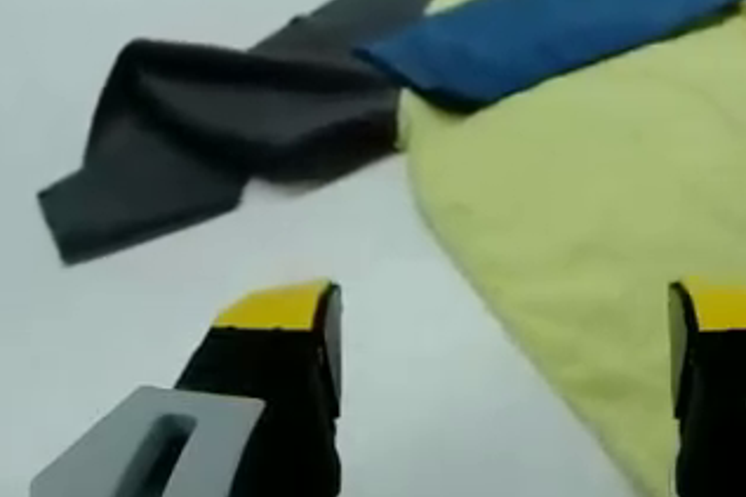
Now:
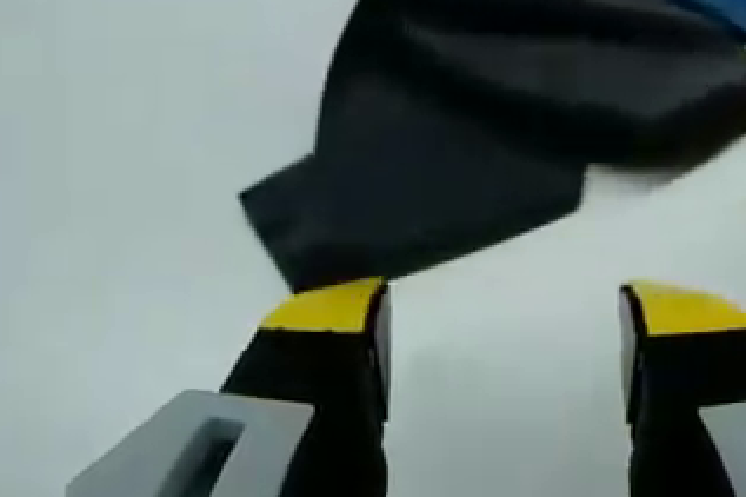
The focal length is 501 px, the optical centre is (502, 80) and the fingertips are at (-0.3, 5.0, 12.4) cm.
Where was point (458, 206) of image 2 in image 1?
[158, 203]
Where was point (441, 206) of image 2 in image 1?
[148, 202]
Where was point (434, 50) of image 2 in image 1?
[157, 97]
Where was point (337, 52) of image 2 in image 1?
[101, 98]
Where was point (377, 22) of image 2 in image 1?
[126, 77]
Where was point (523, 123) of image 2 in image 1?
[209, 148]
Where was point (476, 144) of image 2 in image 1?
[178, 163]
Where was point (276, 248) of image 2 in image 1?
[56, 235]
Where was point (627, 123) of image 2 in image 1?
[262, 150]
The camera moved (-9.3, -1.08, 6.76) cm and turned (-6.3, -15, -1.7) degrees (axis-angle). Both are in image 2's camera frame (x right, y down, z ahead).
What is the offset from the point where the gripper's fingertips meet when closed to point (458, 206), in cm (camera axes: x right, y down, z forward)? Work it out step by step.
Same point in image 1: (158, 203)
Lens distortion: too large to triangulate
Depth ~ 16.1 cm
Right of the camera ~ -1.5 cm
Down from the camera ~ 4.2 cm
From the fingertips = (right, down, depth) - fingertips = (-1.5, 4.2, 16.1) - (-0.3, 5.0, 12.4) = (-1.2, -0.8, 3.7) cm
Between the fingers? no
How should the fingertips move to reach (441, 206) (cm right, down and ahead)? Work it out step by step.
Same point in image 1: (148, 202)
Lens distortion: too large to triangulate
Depth ~ 16.1 cm
Right of the camera ~ -2.0 cm
Down from the camera ~ 4.2 cm
From the fingertips = (right, down, depth) - fingertips = (-2.0, 4.2, 16.1) - (-0.3, 5.0, 12.4) = (-1.7, -0.8, 3.7) cm
Between the fingers? no
